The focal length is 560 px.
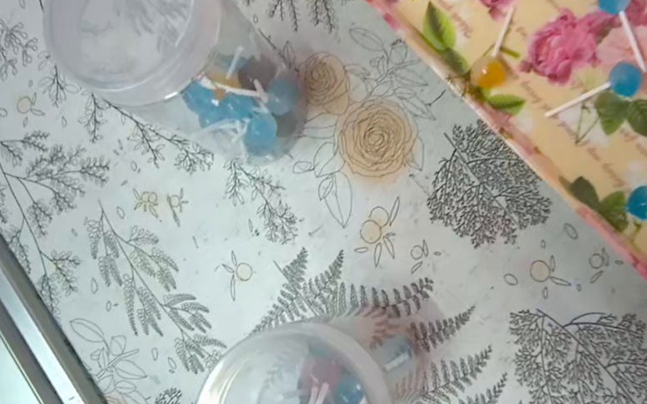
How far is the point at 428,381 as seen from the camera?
261mm

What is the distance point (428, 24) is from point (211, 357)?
19.0 centimetres

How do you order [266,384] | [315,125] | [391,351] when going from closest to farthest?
[266,384]
[391,351]
[315,125]

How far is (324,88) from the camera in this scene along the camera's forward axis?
0.291 metres

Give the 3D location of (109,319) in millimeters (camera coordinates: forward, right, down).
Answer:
(305, -108, 55)

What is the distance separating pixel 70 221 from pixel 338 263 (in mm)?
149

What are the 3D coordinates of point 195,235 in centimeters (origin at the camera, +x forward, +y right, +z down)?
(29.9, -6.4, 1.5)

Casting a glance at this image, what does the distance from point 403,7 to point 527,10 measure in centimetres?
6.3

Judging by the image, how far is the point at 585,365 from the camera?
0.244 m

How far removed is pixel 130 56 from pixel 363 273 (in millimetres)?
144

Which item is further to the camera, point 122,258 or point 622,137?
point 122,258

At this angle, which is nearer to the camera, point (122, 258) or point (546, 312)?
point (546, 312)

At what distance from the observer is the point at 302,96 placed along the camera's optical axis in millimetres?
286

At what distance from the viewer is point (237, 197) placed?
0.295 m

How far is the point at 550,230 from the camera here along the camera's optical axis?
25.5 cm

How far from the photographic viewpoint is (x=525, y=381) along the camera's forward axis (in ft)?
0.819

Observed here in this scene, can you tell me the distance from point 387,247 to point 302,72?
3.83 inches

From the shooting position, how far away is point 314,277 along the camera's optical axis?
280 millimetres

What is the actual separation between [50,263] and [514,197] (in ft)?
0.802

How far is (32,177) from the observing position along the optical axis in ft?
1.076

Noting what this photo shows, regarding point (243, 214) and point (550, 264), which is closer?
point (550, 264)

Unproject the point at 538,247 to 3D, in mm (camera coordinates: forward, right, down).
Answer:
(255, 102, 19)

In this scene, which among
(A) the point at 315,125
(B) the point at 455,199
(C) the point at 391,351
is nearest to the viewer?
(C) the point at 391,351
